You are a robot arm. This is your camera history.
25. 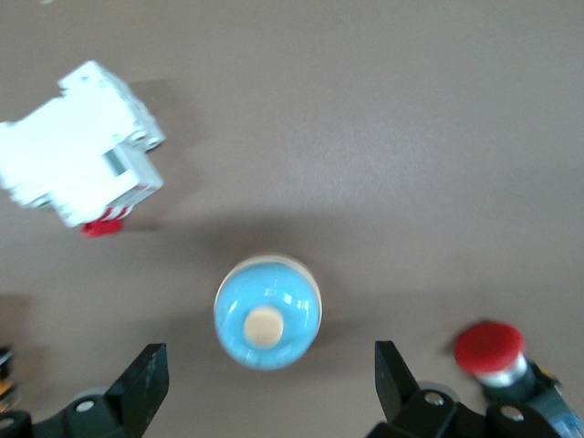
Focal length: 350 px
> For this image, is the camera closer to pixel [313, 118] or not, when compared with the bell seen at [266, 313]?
No
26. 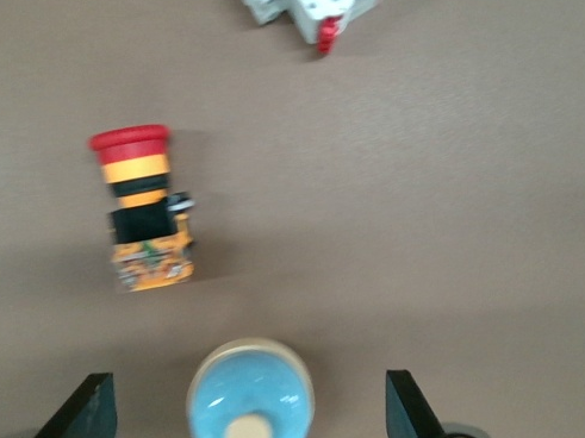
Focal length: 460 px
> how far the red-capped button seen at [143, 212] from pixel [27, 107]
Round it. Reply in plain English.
Pixel [27, 107] lies at a distance from the red-capped button seen at [143, 212] of about 0.09 m.
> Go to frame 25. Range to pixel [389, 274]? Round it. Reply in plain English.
From where the picture was taken, pixel [389, 274] is about 0.22 m away.
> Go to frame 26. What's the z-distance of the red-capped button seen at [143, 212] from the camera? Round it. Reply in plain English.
The camera sees the red-capped button seen at [143, 212] at a depth of 0.21 m.
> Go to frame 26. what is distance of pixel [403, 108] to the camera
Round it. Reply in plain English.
Relative to the camera, pixel [403, 108] sits at a depth of 0.24 m.
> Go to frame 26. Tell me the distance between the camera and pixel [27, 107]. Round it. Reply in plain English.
As far as I can tell, pixel [27, 107] is 0.24 m from the camera.
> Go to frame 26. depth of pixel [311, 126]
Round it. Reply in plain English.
The photo places pixel [311, 126] at a depth of 0.24 m.
